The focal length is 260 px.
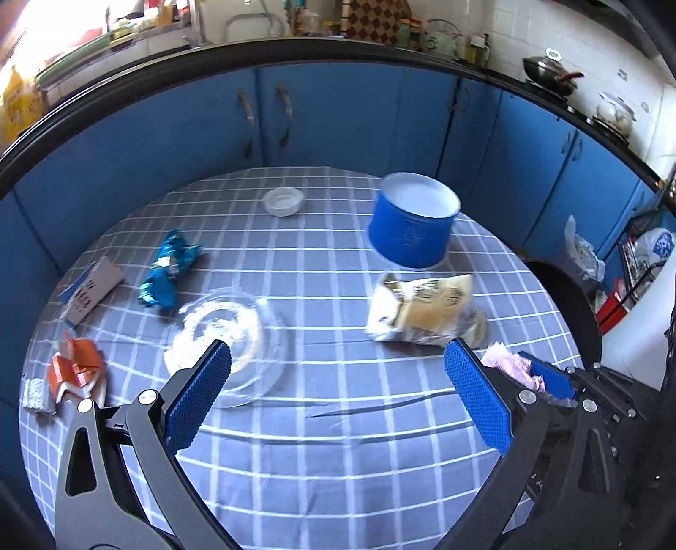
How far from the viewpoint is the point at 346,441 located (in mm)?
129

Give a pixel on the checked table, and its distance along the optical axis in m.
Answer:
(338, 465), 0.118 m

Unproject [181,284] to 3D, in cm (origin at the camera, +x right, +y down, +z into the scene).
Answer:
(-13.3, 1.1, 19.4)

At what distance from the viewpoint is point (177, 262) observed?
18.4 centimetres

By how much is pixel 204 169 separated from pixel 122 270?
0.620 feet

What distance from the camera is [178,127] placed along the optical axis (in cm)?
25.0

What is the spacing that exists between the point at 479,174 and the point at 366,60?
96.5 centimetres

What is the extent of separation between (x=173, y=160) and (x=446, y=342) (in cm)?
36.7

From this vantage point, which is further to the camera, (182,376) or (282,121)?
(282,121)

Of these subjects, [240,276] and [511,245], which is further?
[511,245]

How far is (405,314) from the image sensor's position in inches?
6.01

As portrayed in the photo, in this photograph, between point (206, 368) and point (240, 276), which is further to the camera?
point (240, 276)

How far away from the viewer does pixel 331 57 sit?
331mm

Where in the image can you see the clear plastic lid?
[230, 343]

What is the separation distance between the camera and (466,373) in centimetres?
8.5

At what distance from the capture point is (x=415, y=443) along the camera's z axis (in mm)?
127

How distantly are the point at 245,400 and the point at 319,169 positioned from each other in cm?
28.3

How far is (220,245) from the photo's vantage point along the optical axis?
226 mm

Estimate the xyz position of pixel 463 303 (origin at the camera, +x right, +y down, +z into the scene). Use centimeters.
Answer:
(8.4, 2.0, 15.9)
